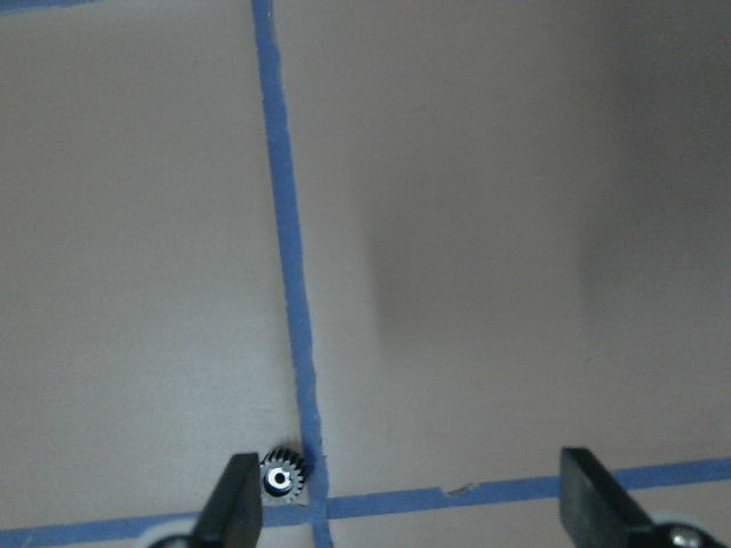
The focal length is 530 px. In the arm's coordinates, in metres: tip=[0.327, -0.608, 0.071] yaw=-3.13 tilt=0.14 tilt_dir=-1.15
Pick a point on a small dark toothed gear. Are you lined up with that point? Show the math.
Small dark toothed gear: pixel (282, 465)
Going straight down, the gripper lands at: (404, 406)
Gap right in the picture: about -0.054 m
Gap up in the picture: about -0.024 m
Picture right, in the arm's axes = (cos(yaw), sin(yaw)) = (cos(-3.13), sin(-3.13)) = (-1.000, -0.012)
Picture up, in the arm's axes = (-sin(yaw), cos(yaw)) = (0.012, -1.000)
Move = gap right * picture right + gap up * picture up = -0.054 * (-1.000, -0.012) + (-0.024) * (0.012, -1.000) = (0.054, 0.025) m
Goal = tip + move = (0.327, -0.608) + (0.054, 0.025) = (0.381, -0.583) m
Length of the move = sqrt(0.054^2 + 0.025^2) = 0.060 m
Lined up (within 0.02 m)? 0.060 >= 0.02, so no
